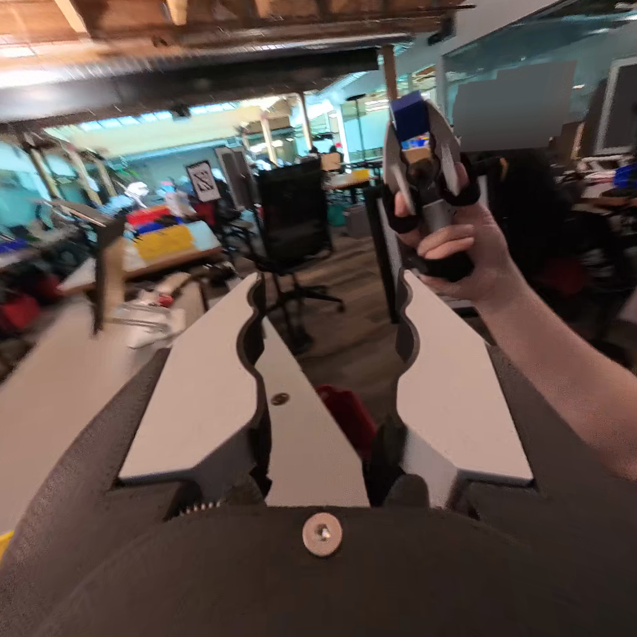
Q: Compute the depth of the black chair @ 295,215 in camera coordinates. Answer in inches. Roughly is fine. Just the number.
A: 82
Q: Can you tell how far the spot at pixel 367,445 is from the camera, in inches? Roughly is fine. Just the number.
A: 46
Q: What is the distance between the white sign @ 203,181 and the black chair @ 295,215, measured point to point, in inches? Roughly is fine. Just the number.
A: 41
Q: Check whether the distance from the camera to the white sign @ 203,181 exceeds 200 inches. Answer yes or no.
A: no
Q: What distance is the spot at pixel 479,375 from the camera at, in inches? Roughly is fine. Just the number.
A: 3
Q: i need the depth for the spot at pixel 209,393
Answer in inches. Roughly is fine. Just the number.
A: 3
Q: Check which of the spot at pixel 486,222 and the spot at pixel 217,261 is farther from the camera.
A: spot at pixel 217,261
